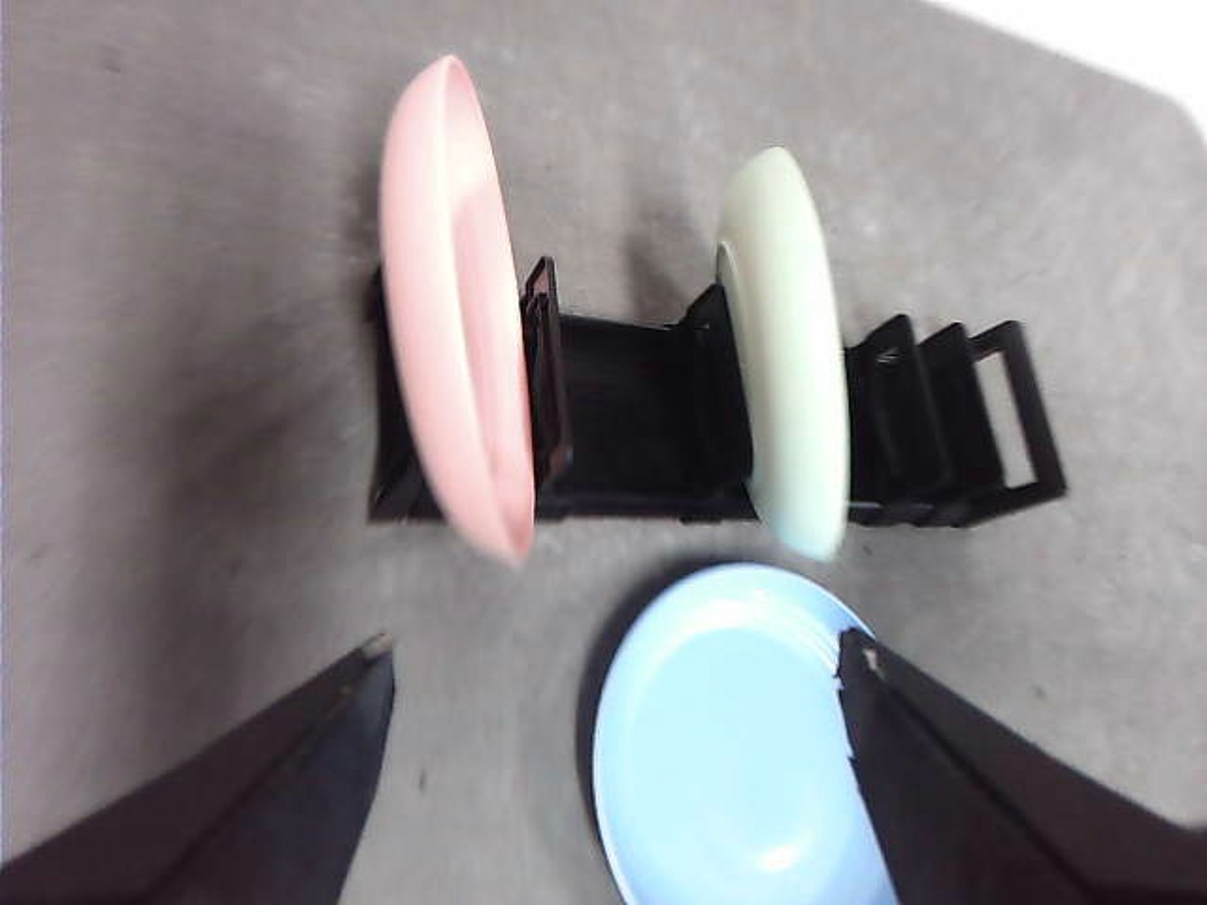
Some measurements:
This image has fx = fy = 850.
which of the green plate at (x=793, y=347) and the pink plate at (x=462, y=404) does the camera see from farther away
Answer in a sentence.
That would be the green plate.
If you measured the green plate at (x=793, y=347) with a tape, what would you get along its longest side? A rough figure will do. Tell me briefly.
Looks like 18 cm.
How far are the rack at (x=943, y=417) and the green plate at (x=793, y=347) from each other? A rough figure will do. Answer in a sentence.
I'd say 25 cm.
